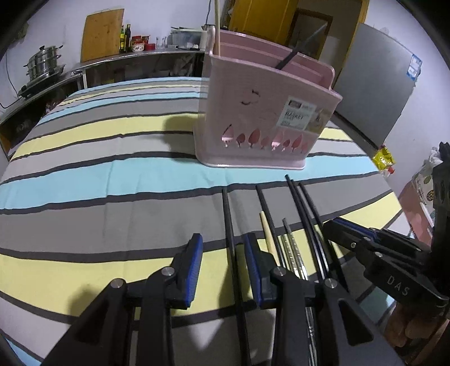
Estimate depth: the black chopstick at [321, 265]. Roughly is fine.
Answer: The depth is 13 centimetres.
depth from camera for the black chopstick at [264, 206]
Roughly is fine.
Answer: Roughly 16 centimetres from the viewpoint.
